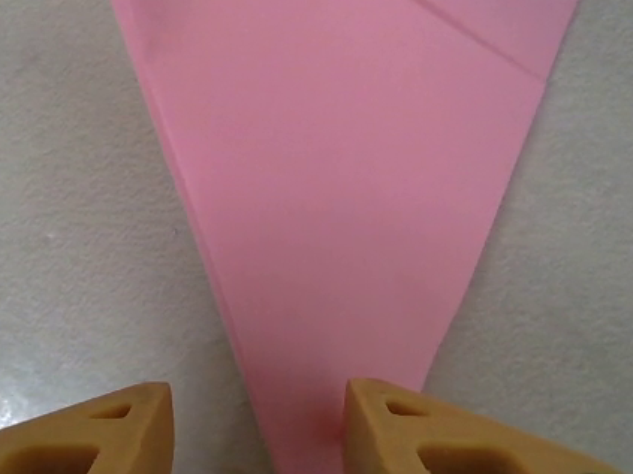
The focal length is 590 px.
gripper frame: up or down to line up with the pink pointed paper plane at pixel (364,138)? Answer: up
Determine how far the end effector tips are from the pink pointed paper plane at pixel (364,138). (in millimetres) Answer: 53 millimeters
